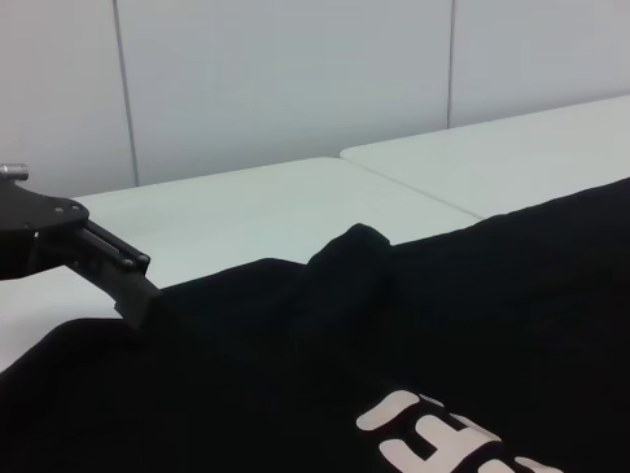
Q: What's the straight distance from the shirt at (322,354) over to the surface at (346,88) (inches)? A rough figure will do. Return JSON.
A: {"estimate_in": 21}
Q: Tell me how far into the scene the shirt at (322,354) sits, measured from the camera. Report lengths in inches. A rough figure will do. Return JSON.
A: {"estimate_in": 18}
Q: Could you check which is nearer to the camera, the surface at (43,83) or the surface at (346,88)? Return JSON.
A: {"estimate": "surface at (43,83)"}
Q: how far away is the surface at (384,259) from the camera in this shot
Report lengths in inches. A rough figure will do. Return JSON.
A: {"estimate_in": 22}
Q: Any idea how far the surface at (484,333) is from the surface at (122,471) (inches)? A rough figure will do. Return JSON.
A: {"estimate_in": 9}
